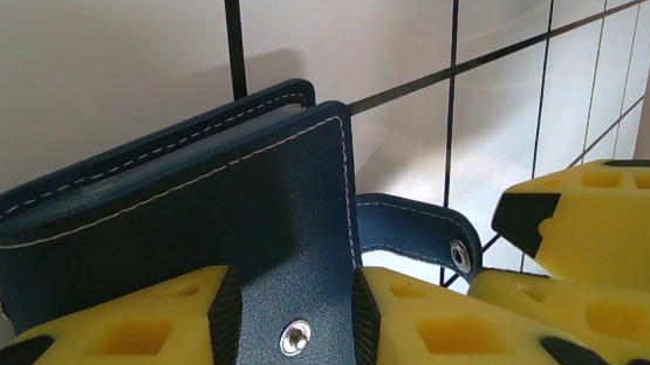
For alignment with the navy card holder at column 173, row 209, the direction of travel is left.
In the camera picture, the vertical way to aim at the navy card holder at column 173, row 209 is up.
